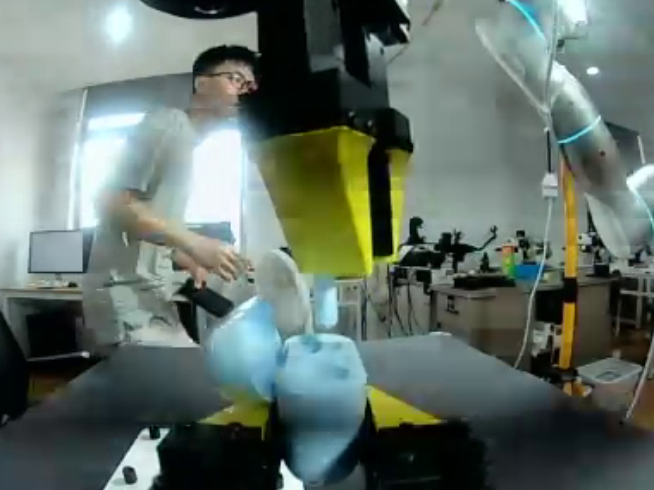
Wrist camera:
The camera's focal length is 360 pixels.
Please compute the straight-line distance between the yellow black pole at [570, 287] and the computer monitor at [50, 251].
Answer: 118 inches
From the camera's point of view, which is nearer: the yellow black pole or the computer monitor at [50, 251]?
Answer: the yellow black pole
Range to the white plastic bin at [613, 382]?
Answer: 45 inches
